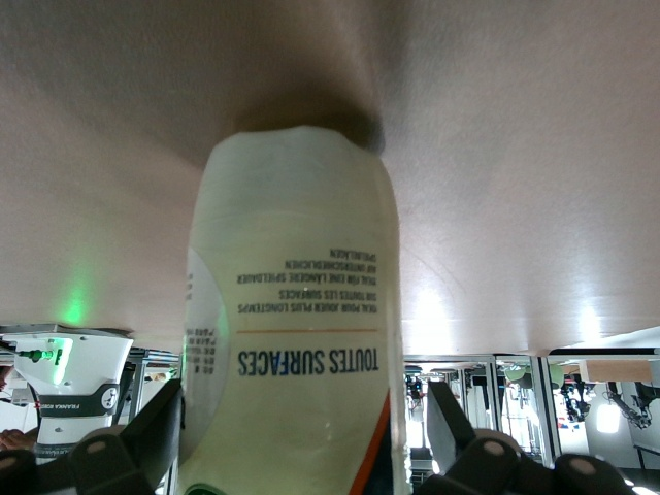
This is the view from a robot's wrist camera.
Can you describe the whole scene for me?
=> The view is upside down, with a pale, labelled container resting on a smooth, light-coloured surface and dark gripper fingers reaching in on either side of it. On the left is a white and dark machine with a glowing green light, which also casts a green reflection on the surface. In the background are metal frames, cables and bright lights, as in a workshop or lab.
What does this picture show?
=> It shows an upside-down view of a pale bottle-like container labelled "TOUTES SURFACES" on a plain light surface, between the dark fingers of a gripper.
Which is farther out, point 456,325 or the can at 294,308?
=> Point 456,325 is deeper.
